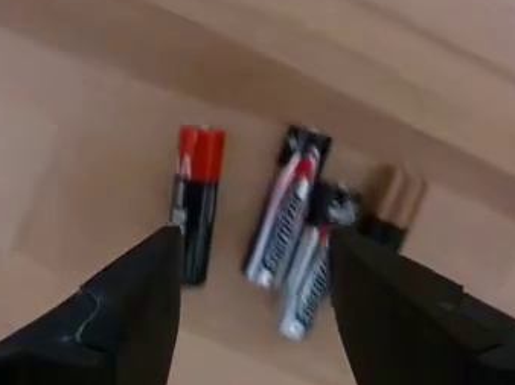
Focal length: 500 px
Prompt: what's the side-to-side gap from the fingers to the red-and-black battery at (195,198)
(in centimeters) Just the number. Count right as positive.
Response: -1.4

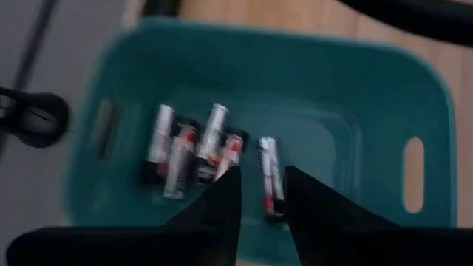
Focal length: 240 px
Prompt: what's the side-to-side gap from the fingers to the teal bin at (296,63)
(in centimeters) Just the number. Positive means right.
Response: 2.1

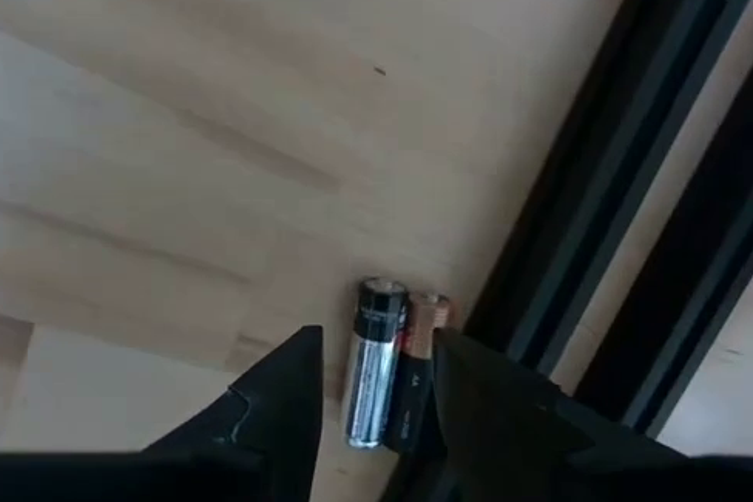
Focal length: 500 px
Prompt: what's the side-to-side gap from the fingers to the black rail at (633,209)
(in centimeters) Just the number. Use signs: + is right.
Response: 7.8

